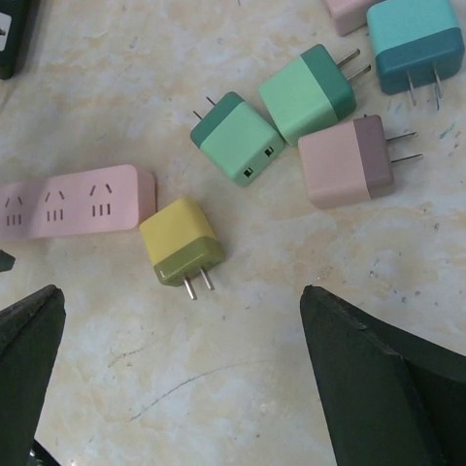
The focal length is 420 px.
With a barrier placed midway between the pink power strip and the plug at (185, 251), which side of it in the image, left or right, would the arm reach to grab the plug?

right

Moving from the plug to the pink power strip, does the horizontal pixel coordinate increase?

no

